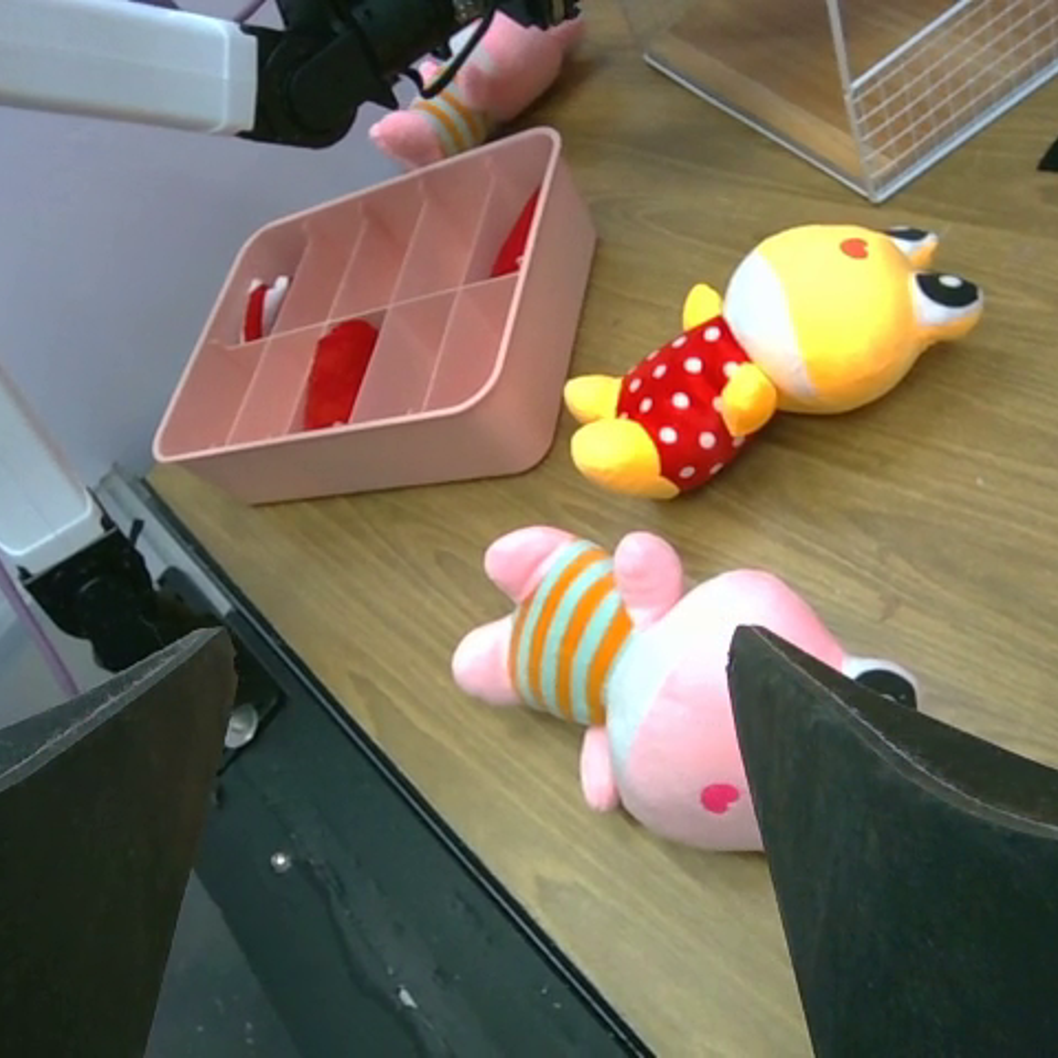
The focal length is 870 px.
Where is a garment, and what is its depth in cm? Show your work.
Location: (671, 395)
Edges: (659, 350), (733, 454)
Apparent size = √((733 - 659)² + (454 - 350)²) = 128 px
Actual size ≈ 6.7 cm
Distance from the camera = focal length × actual size / apparent size = 870 × 6.7 / 128 = 45.5 cm
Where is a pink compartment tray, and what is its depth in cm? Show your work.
Location: (411, 276)
Edges: (157, 436), (587, 278)
Apparent size = √((587 - 157)² + (436 - 278)²) = 458 px
Actual size ≈ 33.4 cm
Distance from the camera = focal length × actual size / apparent size = 870 × 33.4 / 458 = 63.4 cm
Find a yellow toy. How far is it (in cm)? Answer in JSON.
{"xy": [827, 314], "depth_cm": 39.2}
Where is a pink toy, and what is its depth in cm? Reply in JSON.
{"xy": [607, 649], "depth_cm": 38.0}
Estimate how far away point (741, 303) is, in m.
0.42
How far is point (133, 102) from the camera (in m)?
0.43
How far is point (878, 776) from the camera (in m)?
0.09
